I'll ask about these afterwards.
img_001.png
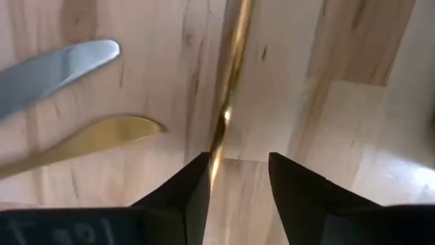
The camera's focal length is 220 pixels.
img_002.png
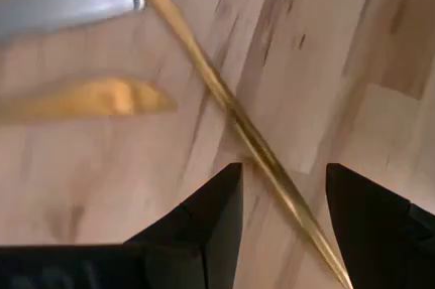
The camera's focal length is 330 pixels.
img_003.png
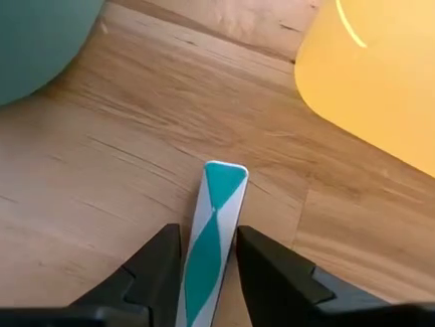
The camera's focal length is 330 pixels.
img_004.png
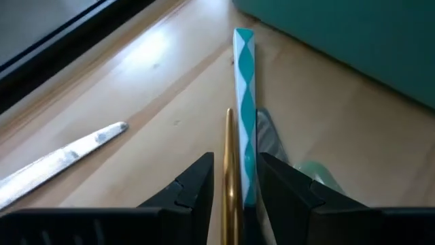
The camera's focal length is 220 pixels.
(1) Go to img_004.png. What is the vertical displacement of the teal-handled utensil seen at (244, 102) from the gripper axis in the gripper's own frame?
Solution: 2.3 centimeters up.
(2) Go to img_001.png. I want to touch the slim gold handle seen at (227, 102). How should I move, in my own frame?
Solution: 0.7 centimeters to the left, 2.6 centimeters up, 1.2 centimeters forward.
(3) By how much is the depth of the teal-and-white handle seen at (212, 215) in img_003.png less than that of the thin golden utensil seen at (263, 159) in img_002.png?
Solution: 4.3 centimeters.
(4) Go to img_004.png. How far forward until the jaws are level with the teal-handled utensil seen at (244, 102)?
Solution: 3.0 centimeters.
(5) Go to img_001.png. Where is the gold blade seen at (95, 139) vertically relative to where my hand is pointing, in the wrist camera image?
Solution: 0.8 centimeters up.
